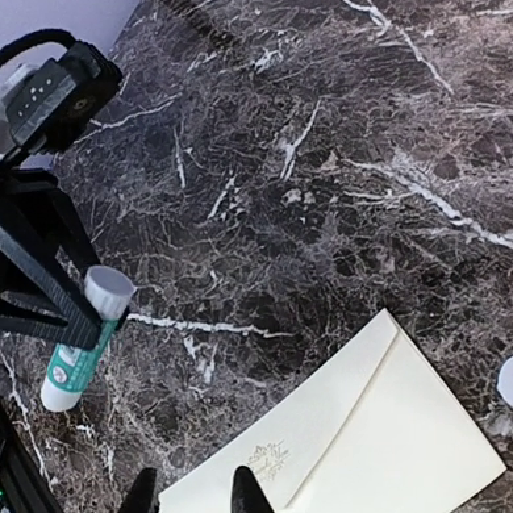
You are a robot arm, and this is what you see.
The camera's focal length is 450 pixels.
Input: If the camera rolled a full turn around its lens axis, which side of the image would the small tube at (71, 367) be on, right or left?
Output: left
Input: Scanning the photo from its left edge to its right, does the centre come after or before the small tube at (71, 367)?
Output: after
